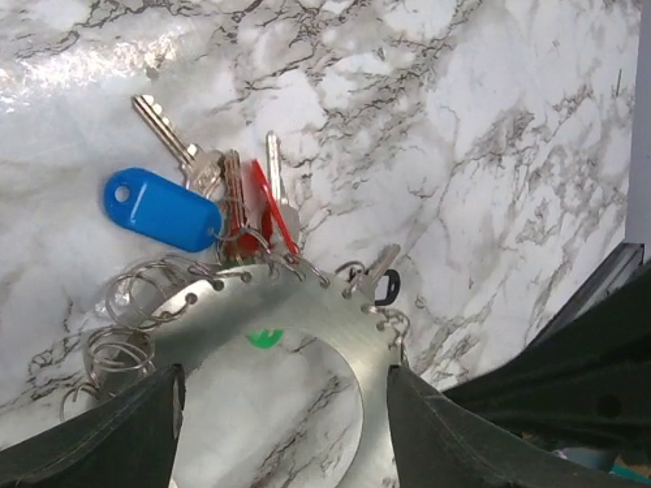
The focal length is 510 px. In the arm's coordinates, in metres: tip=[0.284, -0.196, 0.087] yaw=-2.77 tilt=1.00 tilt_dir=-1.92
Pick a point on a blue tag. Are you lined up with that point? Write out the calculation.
Blue tag: pixel (152, 207)
Going straight down, the gripper lands at: (175, 341)
Offset right in the image ≈ -0.002 m
Offset up in the image ≈ 0.049 m
Image right, in the arm's axes = (cos(yaw), sin(yaw)) = (cos(-2.77), sin(-2.77)) = (-0.932, -0.363)
Image up, in the arm's axes = (-sin(yaw), cos(yaw)) = (0.363, -0.932)
Move = offset right × image right + offset up × image up = -0.002 × (-0.932, -0.363) + 0.049 × (0.363, -0.932) = (0.020, -0.045) m
Target = tip + move = (0.284, -0.196) + (0.020, -0.045) = (0.304, -0.241) m
Length of the move = √(0.020² + (-0.045)²) = 0.049 m
Lined up (within 0.02 m)? 0.049 ≥ 0.02, so no
